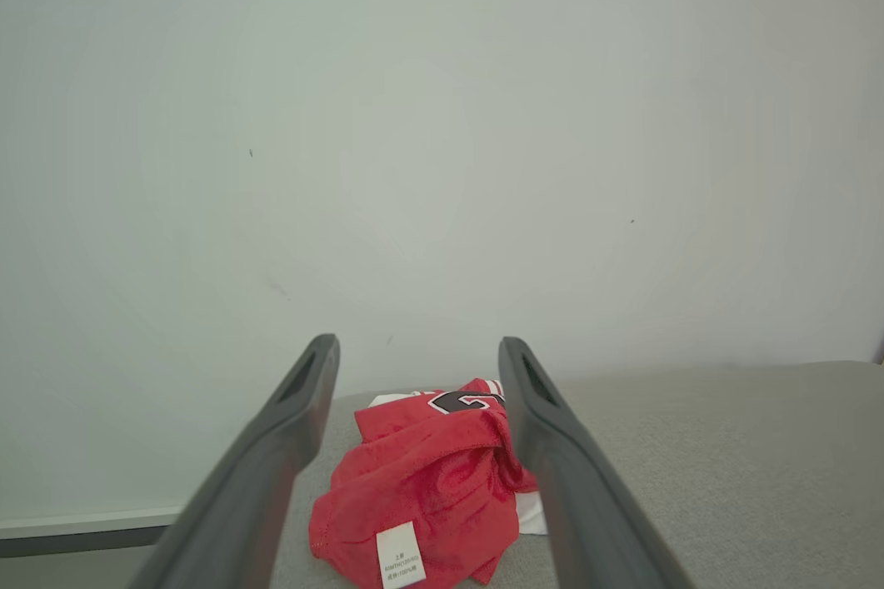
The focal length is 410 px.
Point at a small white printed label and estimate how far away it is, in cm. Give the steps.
Location: (397, 544)
Opposite edges: (379, 561), (419, 551)
Size in pixels = √((419 - 379)² + (561 - 551)²) = 41 px
Physical size ≈ 2.5 cm
Depth = focal length · physical size / size in pixels = 410 · 2.5 / 41 = 25.0 cm
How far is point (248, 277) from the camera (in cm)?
52.7
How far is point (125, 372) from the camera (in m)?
0.534
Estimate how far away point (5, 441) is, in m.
0.527
